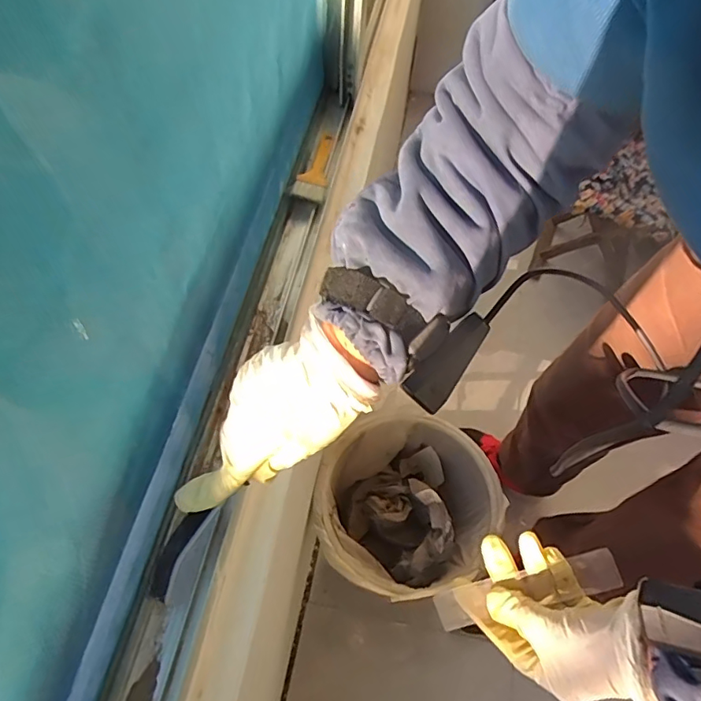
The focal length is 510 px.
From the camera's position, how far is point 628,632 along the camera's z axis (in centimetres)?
30.8

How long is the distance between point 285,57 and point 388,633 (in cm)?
90.3

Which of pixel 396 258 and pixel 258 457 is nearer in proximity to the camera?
pixel 396 258

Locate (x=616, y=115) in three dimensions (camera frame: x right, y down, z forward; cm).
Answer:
(14.8, -13.1, 28.2)

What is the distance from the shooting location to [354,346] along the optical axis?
0.328 m

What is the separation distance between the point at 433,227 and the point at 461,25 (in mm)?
1621

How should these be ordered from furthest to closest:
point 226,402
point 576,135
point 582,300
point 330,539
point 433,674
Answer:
point 582,300 → point 433,674 → point 330,539 → point 226,402 → point 576,135

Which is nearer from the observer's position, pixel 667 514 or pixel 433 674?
pixel 667 514

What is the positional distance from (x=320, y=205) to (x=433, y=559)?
521mm

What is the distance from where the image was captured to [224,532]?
1.438 ft

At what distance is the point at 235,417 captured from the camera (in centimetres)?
35.6

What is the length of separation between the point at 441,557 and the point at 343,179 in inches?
21.59

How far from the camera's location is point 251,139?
46.9 cm

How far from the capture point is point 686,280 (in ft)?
1.563

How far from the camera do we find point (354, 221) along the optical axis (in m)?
0.332

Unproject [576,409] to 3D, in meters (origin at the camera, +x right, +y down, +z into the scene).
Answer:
(0.287, 0.076, 0.646)

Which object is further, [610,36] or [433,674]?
[433,674]

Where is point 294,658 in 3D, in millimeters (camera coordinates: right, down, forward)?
(-95, 528, 871)

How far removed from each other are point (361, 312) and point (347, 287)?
0.019 meters

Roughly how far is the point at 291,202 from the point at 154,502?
386 millimetres

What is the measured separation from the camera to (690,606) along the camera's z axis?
0.891ft

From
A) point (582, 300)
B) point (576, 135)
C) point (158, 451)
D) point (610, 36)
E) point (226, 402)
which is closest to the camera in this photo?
point (610, 36)

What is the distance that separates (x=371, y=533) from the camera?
82.4 centimetres
